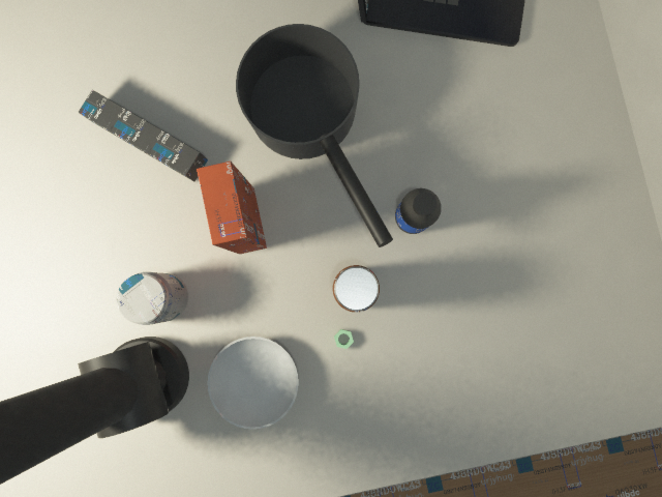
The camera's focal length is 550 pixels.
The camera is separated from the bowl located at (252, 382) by 81.6 cm.
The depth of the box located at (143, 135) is 80.0 cm.
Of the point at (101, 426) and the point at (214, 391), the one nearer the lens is the point at (101, 426).
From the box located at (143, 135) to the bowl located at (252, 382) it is 39.6 cm.
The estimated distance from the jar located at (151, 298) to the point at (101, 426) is 17.5 cm.
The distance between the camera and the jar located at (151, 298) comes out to 73.0 cm.
